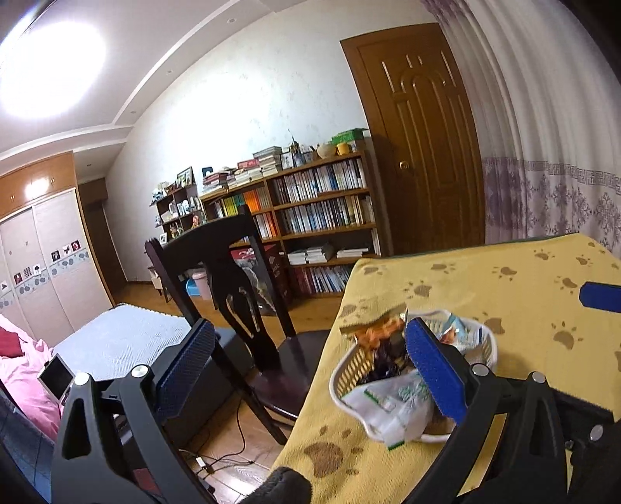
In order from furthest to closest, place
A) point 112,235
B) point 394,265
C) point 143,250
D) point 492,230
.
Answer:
point 112,235 → point 143,250 → point 492,230 → point 394,265

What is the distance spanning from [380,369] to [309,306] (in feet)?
5.925

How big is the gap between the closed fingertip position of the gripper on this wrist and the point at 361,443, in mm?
189

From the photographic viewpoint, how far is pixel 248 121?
1.967m

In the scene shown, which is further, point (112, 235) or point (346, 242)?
point (112, 235)

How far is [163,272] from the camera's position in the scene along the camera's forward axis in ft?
1.713

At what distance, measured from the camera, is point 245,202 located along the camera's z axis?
212.1 cm

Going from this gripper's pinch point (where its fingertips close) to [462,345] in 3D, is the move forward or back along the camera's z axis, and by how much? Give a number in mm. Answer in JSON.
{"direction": "forward", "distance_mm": 73}

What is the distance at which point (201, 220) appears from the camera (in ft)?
7.841

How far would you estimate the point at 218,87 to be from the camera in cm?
194.4

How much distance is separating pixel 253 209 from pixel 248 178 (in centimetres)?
30.3

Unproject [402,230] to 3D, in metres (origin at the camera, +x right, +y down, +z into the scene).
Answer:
(0.751, -0.191, 1.807)

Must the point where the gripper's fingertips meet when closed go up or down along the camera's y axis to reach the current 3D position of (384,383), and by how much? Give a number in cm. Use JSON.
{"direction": "down", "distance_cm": 8.3}

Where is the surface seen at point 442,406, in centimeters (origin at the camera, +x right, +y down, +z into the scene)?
(5.1, 5.8, 6.7)

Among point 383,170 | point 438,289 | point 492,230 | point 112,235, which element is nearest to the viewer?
point 438,289

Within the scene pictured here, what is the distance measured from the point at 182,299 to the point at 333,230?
1.403 meters

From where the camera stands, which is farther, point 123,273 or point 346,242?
point 123,273

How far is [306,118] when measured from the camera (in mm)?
1760

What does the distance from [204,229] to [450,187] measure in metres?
1.681

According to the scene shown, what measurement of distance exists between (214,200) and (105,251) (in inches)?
151.09

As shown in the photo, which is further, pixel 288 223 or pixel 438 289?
pixel 288 223

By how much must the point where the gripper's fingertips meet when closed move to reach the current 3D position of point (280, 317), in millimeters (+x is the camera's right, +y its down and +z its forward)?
(-108, 216, 785)

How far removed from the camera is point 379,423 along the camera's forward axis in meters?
0.154

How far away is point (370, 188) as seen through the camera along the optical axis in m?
1.593

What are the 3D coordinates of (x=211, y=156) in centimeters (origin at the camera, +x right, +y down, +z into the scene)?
(-103.8, -105.4, 227.2)

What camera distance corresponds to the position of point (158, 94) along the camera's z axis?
2284 mm

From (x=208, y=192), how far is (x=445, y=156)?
6.915 ft
